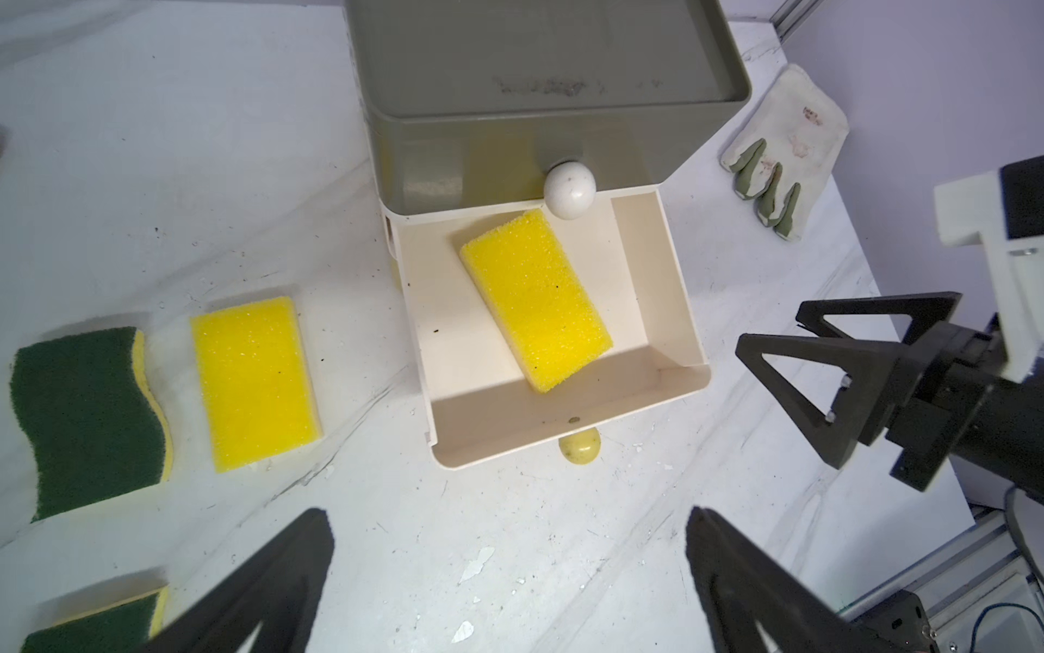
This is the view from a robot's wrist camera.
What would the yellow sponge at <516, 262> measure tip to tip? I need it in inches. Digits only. 4.5
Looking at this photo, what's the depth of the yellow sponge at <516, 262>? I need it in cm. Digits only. 27.2
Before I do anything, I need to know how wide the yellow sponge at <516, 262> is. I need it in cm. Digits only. 6.9
